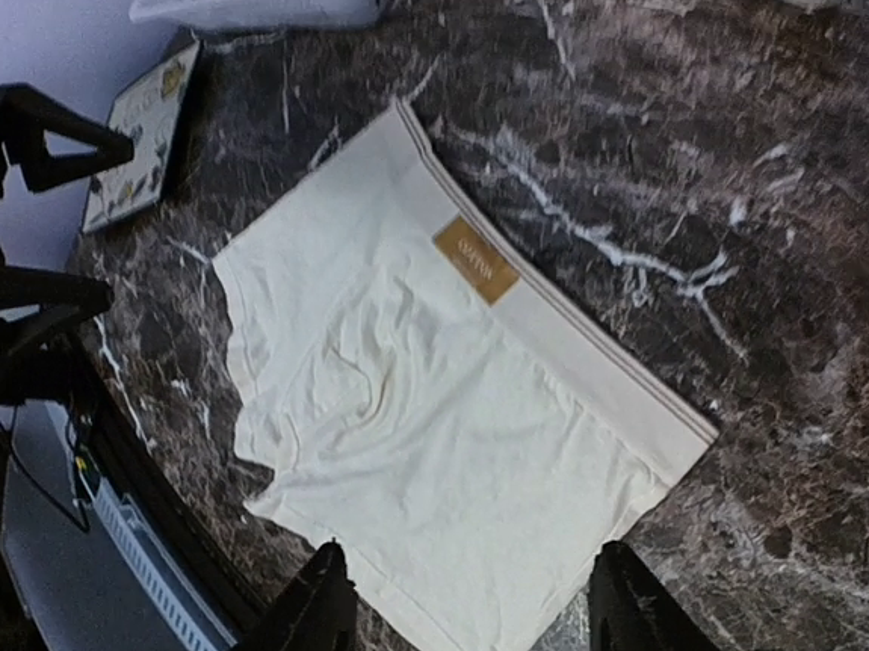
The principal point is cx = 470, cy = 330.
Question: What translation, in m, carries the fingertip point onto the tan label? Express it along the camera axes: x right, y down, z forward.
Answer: [0.011, -0.084, 0.197]

